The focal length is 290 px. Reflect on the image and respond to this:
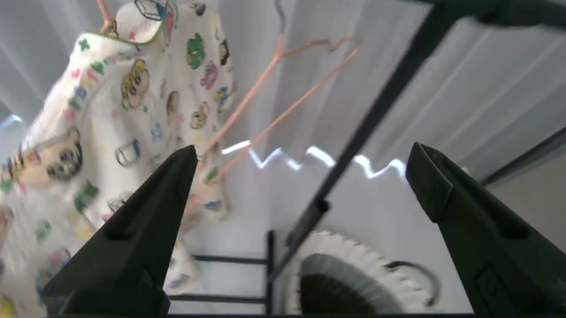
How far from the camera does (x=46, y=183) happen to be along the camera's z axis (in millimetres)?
201

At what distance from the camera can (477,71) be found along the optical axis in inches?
37.78

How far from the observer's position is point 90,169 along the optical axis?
0.23 m

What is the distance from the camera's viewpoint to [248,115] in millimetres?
1155

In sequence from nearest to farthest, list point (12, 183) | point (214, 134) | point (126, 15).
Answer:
point (12, 183), point (126, 15), point (214, 134)

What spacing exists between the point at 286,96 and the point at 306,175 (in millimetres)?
450

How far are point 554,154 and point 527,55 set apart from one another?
413 mm

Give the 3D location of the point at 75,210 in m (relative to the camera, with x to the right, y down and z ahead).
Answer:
(-0.174, 0.046, 0.241)

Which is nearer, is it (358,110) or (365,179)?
(358,110)

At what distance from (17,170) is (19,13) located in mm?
919

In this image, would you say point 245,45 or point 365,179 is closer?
point 245,45

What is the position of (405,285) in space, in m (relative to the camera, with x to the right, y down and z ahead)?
(0.339, 0.347, 0.760)

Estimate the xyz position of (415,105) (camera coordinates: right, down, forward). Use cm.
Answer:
(52.5, -20.0, 109.9)

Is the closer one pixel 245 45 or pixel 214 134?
pixel 214 134

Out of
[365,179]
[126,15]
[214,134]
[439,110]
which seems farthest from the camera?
[365,179]

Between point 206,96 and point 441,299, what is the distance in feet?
4.25

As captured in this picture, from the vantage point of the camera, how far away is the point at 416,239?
51.93 inches

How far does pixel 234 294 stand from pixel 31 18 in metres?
1.07

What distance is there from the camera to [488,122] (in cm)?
118.6

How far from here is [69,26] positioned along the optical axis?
2.724ft

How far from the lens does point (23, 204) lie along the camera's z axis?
19.8 cm

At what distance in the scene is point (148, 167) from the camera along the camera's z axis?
30.6 cm

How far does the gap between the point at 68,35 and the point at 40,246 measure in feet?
2.90
